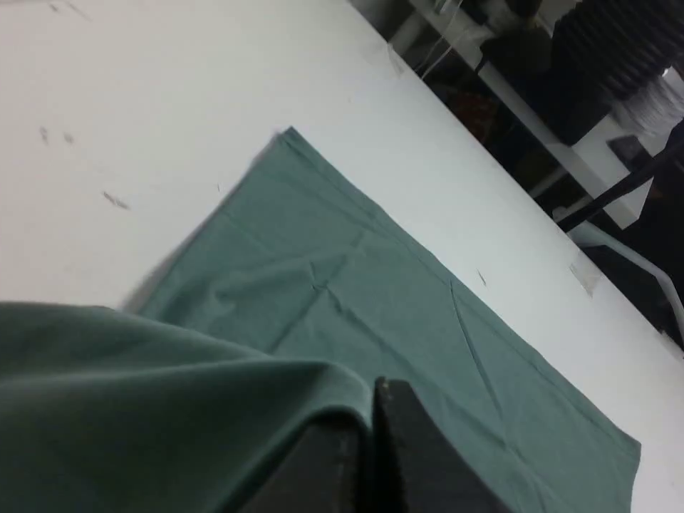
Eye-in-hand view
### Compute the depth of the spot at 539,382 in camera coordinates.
65.3 cm.

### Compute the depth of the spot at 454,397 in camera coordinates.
56.1 cm.

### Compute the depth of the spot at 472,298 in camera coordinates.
66.9 cm.

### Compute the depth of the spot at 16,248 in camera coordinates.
40.5 cm.

